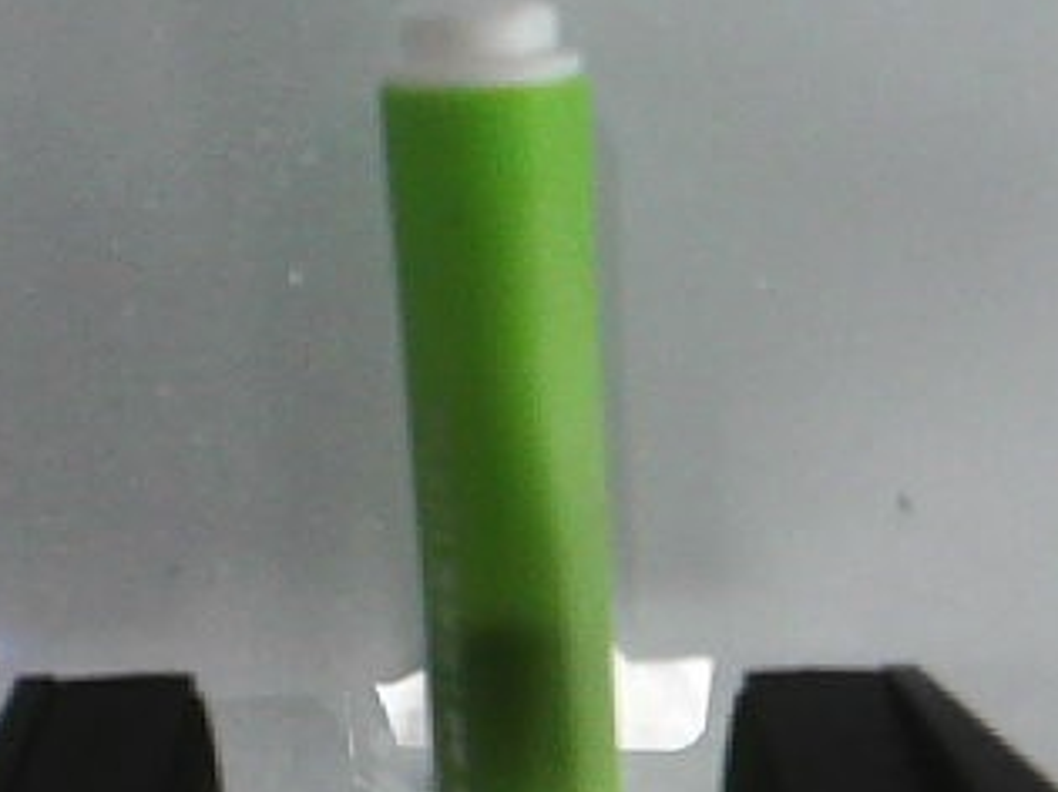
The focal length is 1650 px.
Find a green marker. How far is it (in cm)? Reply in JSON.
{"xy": [485, 102], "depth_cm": 11.5}
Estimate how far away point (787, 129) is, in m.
0.133
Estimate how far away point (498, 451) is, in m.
0.123
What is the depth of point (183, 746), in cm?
10.2
